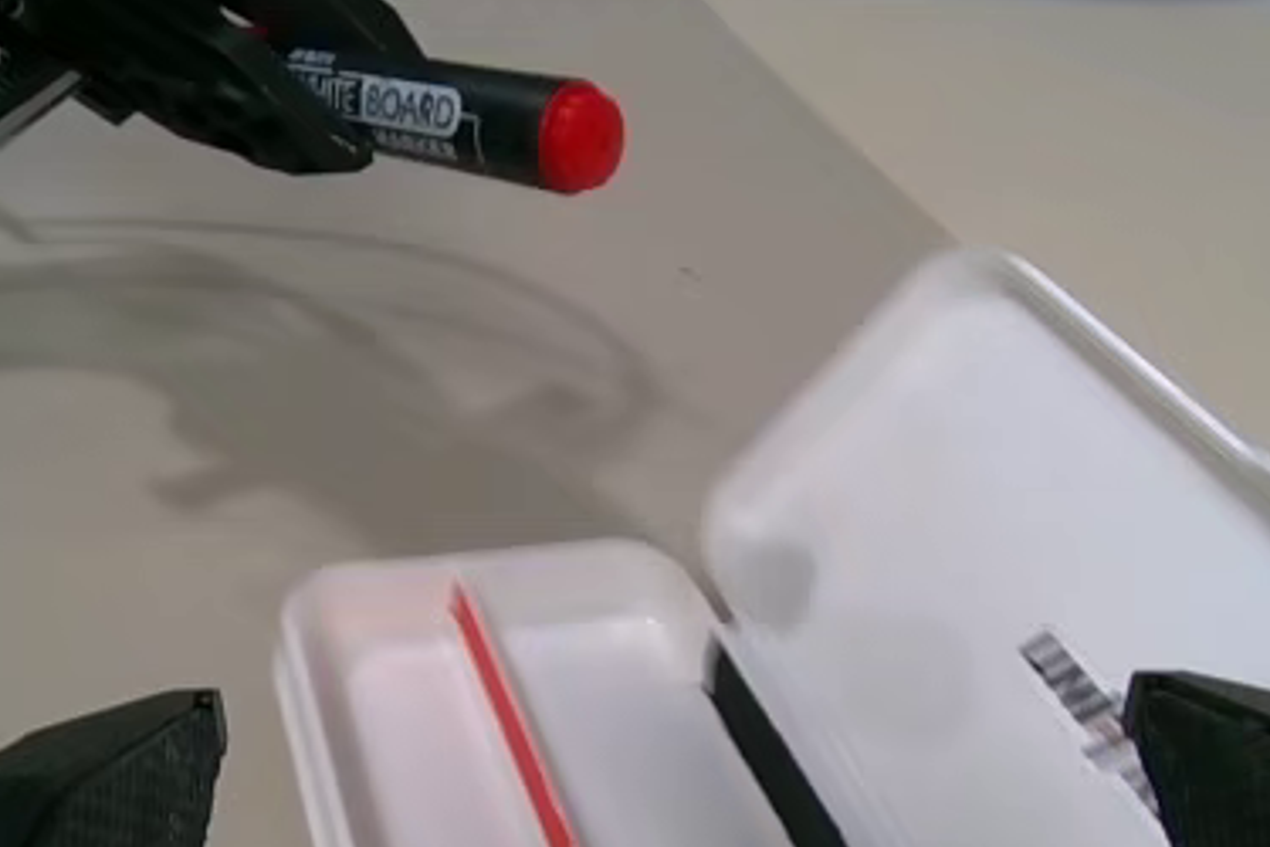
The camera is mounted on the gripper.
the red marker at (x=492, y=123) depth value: 23.7 cm
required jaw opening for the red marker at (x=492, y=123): 1.7 cm
